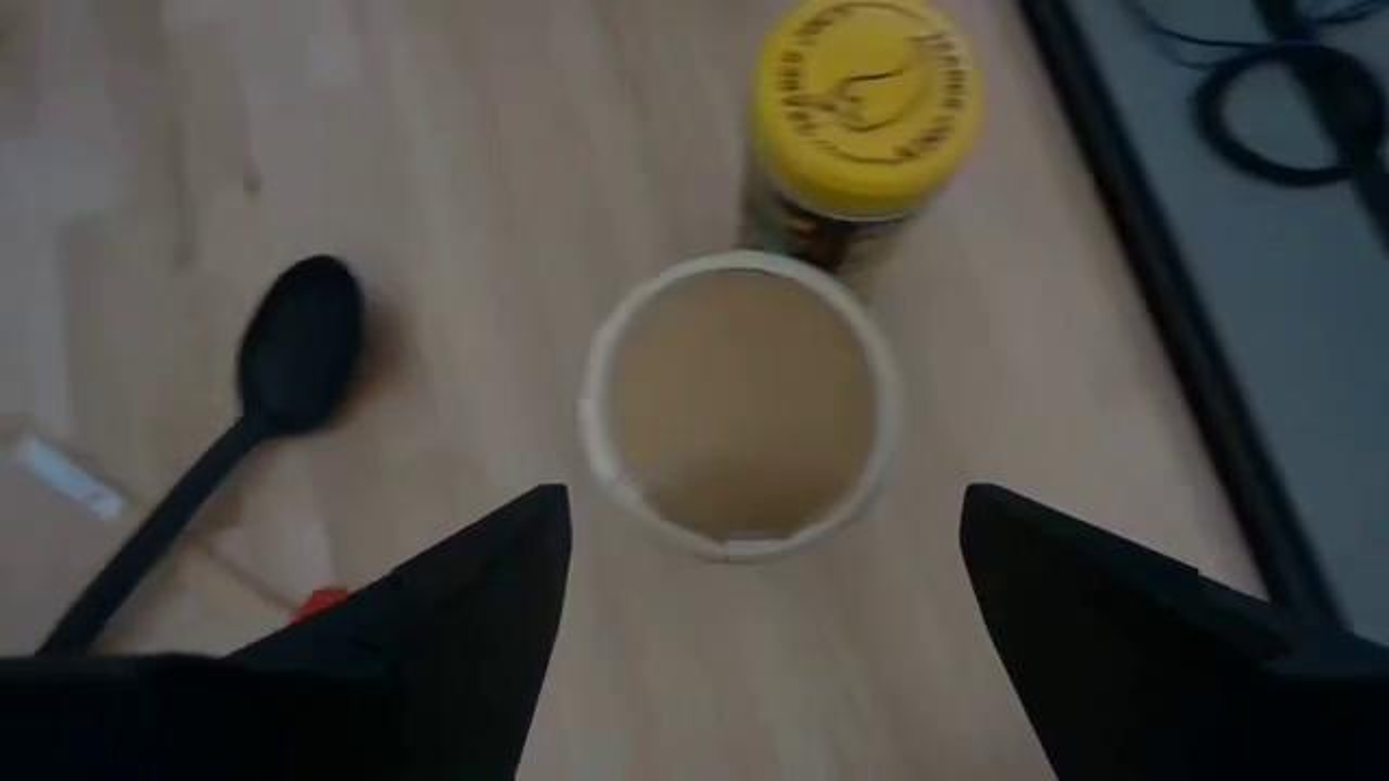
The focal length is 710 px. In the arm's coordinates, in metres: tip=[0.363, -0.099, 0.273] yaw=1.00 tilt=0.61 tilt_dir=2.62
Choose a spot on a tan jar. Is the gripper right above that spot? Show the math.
Tan jar: at (743, 402)
Going straight down, the gripper lands at: (762, 522)
Error right in the image ~ -0.003 m
Error up in the image ~ 0.023 m
Image right, in the arm's axes = (cos(yaw), sin(yaw)) = (cos(1.00), sin(1.00)) = (0.540, 0.841)
Image up, in the arm's axes = (-sin(yaw), cos(yaw)) = (-0.841, 0.540)
Move = error right * image right + error up * image up = -0.003 * (0.540, 0.841) + 0.023 * (-0.841, 0.540) = (-0.021, 0.010) m
Target = tip + move = (0.363, -0.099) + (-0.021, 0.010) = (0.342, -0.089) m
Length of the move = sqrt((-0.021)**2 + 0.010**2) = 0.023 m
Lined up (within 0.02 m)? 0.023 >= 0.02, so no
